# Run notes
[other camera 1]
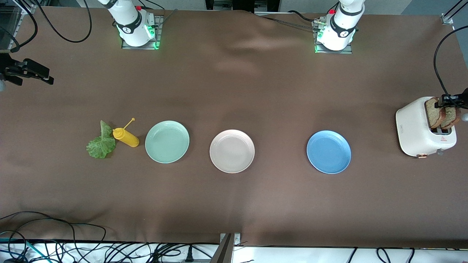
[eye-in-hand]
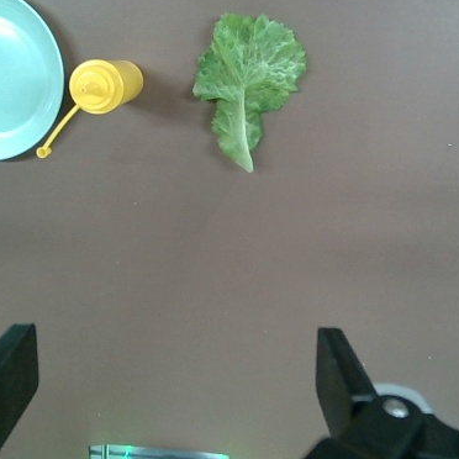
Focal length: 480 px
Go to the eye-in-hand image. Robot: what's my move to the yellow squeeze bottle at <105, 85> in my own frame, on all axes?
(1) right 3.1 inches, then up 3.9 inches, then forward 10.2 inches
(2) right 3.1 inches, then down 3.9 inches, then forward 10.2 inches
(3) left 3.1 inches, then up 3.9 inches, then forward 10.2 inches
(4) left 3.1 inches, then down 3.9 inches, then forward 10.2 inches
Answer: (3) left 3.1 inches, then up 3.9 inches, then forward 10.2 inches
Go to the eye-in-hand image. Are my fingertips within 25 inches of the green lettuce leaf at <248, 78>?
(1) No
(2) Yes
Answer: (2) Yes
